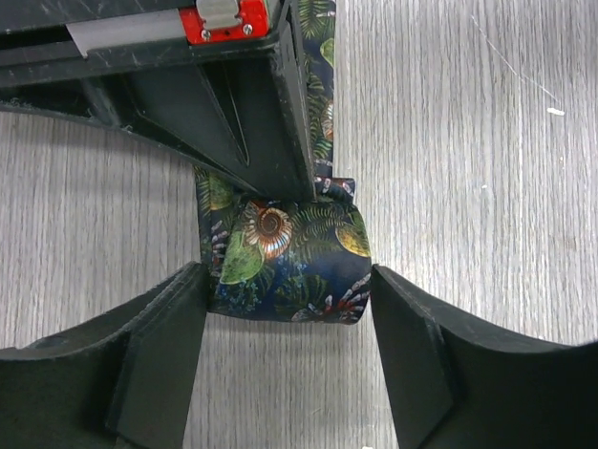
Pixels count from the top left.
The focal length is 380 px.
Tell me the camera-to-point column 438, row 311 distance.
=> 9.4 centimeters.
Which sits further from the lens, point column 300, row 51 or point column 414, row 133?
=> Point column 414, row 133.
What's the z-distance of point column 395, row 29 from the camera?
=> 18.4 centimeters.
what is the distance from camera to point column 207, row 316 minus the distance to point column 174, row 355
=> 6.3 centimeters.
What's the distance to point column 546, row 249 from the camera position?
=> 17.9 centimeters.
